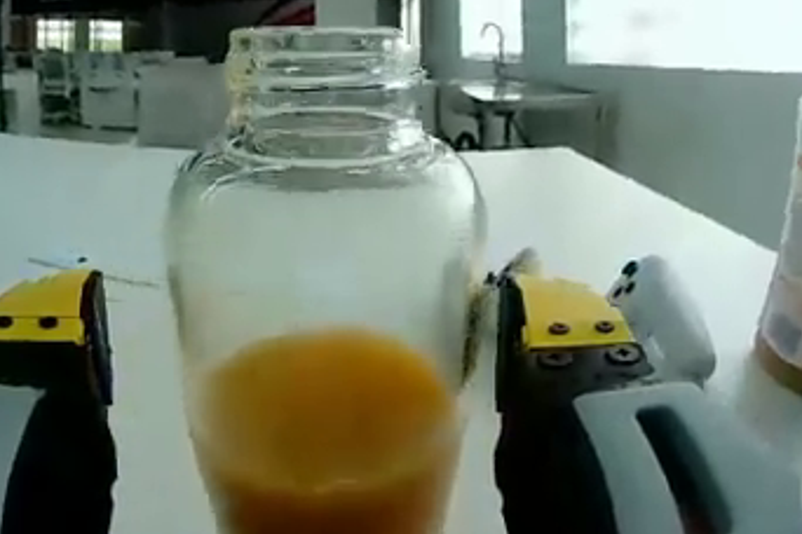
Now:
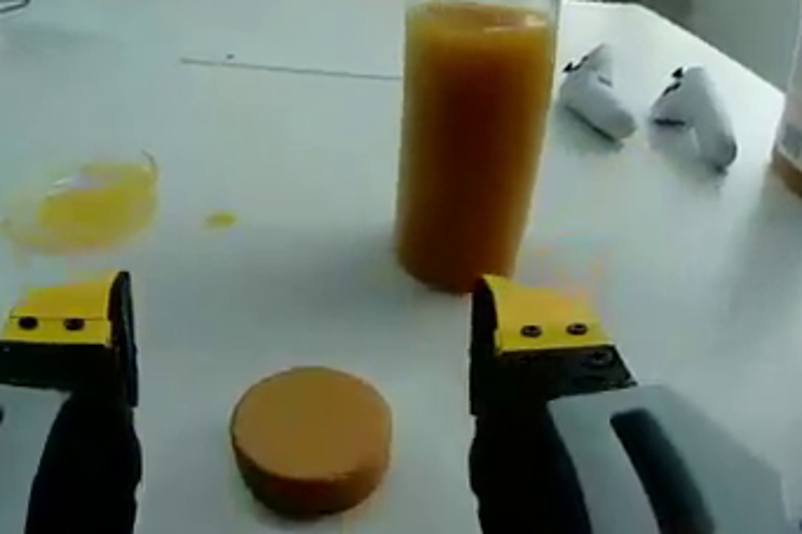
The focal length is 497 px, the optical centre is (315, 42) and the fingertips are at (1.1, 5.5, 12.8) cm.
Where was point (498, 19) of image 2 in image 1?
[347, 431]
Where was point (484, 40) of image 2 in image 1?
[323, 500]
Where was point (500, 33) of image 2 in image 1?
[347, 489]
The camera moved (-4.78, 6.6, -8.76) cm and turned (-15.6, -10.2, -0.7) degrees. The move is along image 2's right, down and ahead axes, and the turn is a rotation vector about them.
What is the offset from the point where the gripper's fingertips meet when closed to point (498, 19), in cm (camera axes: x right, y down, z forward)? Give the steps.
Same point in image 1: (347, 431)
Lens distortion: too large to triangulate
Depth by eye ≈ 17.4 cm
Right of the camera ≈ 6.7 cm
Down from the camera ≈ -0.8 cm
From the fingertips = (right, down, depth) - fingertips = (6.7, -0.8, 17.4) - (1.1, 5.5, 12.8) = (5.6, -6.3, 4.6) cm
Between the fingers? no
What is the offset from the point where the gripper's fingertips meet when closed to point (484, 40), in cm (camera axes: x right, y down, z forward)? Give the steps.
Same point in image 1: (323, 500)
Lens distortion: too large to triangulate
Depth by eye ≈ 17.4 cm
Right of the camera ≈ 6.2 cm
Down from the camera ≈ -0.1 cm
From the fingertips = (right, down, depth) - fingertips = (6.2, -0.1, 17.4) - (1.1, 5.5, 12.8) = (5.1, -5.6, 4.6) cm
Between the fingers? no
